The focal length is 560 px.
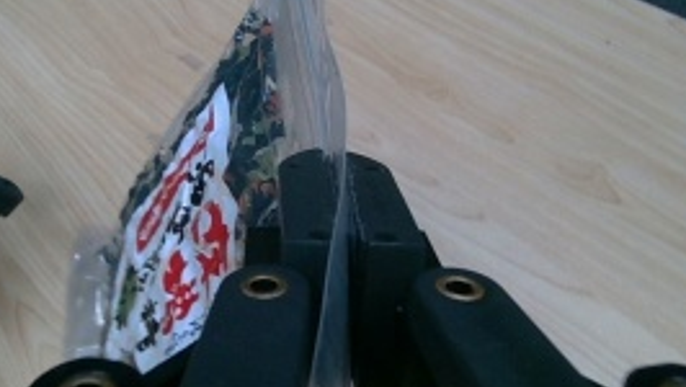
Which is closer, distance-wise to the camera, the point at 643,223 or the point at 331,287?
the point at 331,287

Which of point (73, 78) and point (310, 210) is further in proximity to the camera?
point (73, 78)

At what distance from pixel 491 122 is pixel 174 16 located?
0.829ft

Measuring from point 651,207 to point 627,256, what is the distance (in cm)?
3.7

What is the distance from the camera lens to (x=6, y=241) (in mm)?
311

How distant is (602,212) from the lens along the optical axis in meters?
0.325

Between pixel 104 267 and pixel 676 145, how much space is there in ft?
1.118

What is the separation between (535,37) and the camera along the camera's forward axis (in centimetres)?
40.8

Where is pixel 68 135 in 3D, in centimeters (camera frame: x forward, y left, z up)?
(35.7, 18.4, 3.9)

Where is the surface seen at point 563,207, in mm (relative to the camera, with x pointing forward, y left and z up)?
(327, -121, -8)

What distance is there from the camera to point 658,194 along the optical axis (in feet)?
1.093

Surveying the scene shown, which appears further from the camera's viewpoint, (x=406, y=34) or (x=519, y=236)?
(x=406, y=34)

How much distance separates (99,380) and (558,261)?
286mm

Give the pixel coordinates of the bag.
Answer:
(212, 189)

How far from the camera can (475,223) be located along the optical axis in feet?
1.052

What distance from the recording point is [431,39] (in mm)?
408

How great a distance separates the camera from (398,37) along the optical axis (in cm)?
40.9

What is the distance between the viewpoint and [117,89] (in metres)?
0.382
